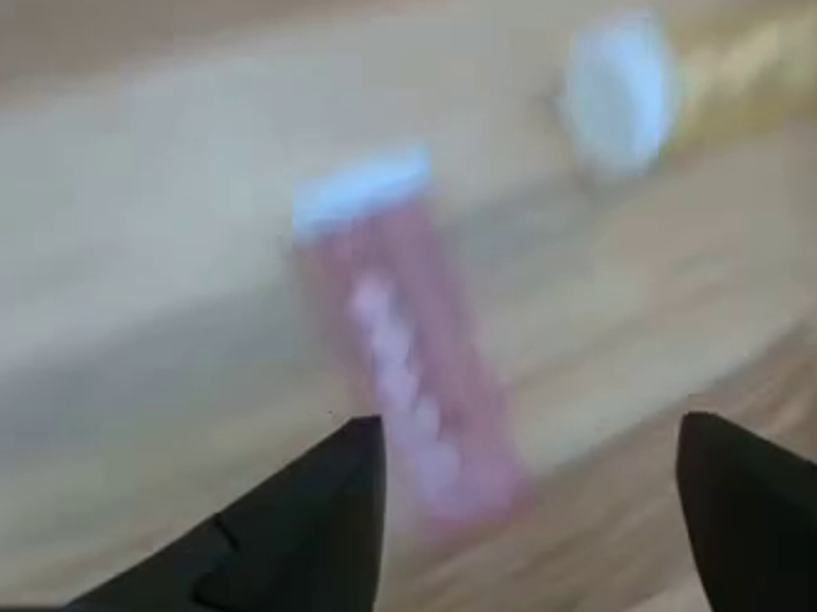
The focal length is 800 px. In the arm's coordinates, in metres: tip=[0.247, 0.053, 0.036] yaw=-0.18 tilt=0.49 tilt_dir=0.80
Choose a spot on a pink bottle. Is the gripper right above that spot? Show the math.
Pink bottle: pixel (404, 330)
Going straight down, the gripper lands at: (442, 426)
Gap right in the image ≈ -0.007 m
Gap up in the image ≈ 0.018 m
Image right, in the arm's axes = (cos(yaw), sin(yaw)) = (cos(-0.18), sin(-0.18)) = (0.984, -0.179)
Image up, in the arm's axes = (-sin(yaw), cos(yaw)) = (0.179, 0.984)
Move = gap right × image right + gap up × image up = -0.007 × (0.984, -0.179) + 0.018 × (0.179, 0.984) = (-0.004, 0.019) m
Target = tip + move = (0.247, 0.053) + (-0.004, 0.019) = (0.243, 0.072) m
Length of the move = √((-0.004)² + 0.019²) = 0.019 m
Lined up (within 0.02 m)? 0.019 < 0.02, so yes
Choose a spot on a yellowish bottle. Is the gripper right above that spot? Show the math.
Yellowish bottle: pixel (719, 68)
Going straight down, the gripper lands at: (442, 426)
Gap right in the image ≈ 0.062 m
Gap up in the image ≈ 0.075 m
Image right, in the arm's axes = (cos(yaw), sin(yaw)) = (cos(-0.18), sin(-0.18)) = (0.984, -0.179)
Image up, in the arm's axes = (-sin(yaw), cos(yaw)) = (0.179, 0.984)
Move = gap right × image right + gap up × image up = 0.062 × (0.984, -0.179) + 0.075 × (0.179, 0.984) = (0.074, 0.063) m
Target = tip + move = (0.247, 0.053) + (0.074, 0.063) = (0.321, 0.116) m
Length of the move = √(0.074² + 0.063²) = 0.097 m
Lined up (within 0.02 m)? 0.097 ≥ 0.02, so no
